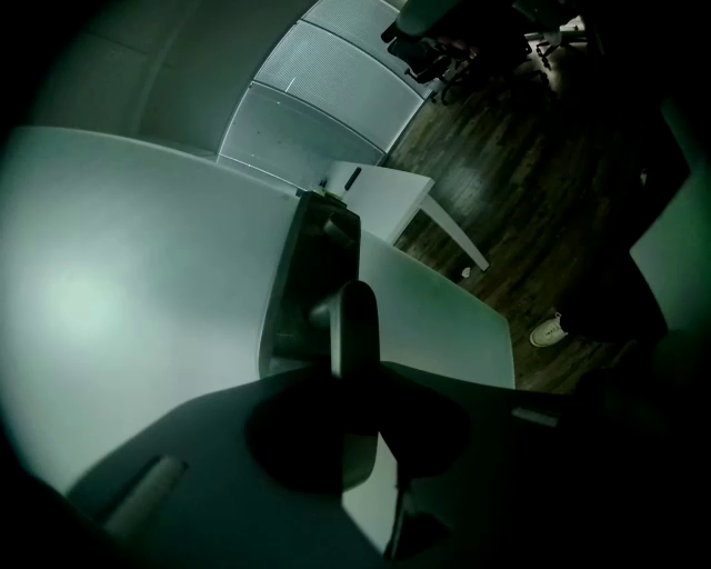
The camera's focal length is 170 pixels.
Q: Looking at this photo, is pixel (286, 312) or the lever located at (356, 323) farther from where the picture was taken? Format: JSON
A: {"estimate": "pixel (286, 312)"}
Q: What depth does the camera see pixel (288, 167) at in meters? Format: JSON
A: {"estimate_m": 2.06}
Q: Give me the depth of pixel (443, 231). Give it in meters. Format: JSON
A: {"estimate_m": 1.17}
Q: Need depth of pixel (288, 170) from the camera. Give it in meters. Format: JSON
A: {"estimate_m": 2.09}
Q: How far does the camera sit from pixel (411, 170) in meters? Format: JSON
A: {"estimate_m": 1.72}
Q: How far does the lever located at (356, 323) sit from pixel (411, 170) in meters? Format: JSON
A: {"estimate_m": 2.22}
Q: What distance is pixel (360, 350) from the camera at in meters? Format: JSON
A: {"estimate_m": 0.09}
